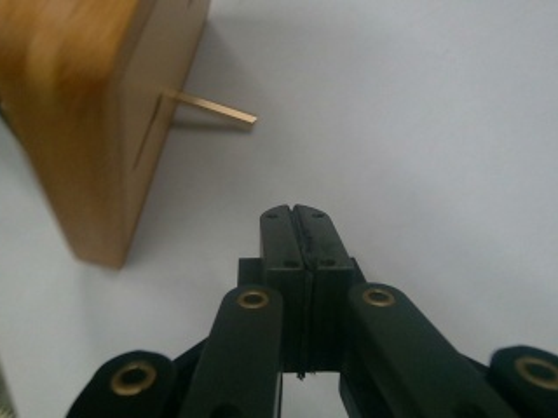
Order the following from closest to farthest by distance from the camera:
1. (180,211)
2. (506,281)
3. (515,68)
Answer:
(506,281) < (180,211) < (515,68)

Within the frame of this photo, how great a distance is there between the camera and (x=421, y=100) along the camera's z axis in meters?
0.197

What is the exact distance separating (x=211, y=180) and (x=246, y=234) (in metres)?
0.034

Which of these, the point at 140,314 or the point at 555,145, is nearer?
the point at 140,314

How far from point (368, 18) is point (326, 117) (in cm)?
8.0

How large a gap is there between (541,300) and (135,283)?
16.2 centimetres

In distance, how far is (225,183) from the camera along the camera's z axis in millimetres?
181

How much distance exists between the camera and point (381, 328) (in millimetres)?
62

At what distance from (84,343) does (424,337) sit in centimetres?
14.0

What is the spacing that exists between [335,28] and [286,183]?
111 millimetres

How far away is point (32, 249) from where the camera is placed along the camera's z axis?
0.170 meters

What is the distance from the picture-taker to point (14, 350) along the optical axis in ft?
0.489

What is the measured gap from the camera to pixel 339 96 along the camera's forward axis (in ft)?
0.662

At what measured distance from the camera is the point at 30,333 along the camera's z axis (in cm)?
15.2

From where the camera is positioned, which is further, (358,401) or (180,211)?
(180,211)

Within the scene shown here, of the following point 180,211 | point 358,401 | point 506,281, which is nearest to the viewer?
point 358,401

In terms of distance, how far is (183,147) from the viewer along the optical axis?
0.632 feet

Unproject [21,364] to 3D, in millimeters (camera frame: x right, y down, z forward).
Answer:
(-104, 63, 147)

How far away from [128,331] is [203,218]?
0.188 ft

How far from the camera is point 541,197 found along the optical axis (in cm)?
16.8

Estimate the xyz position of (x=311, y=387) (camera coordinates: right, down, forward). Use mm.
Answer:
(12, 65, 138)

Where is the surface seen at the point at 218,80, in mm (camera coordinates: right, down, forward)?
(-34, -73, 214)

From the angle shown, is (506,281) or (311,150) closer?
(506,281)
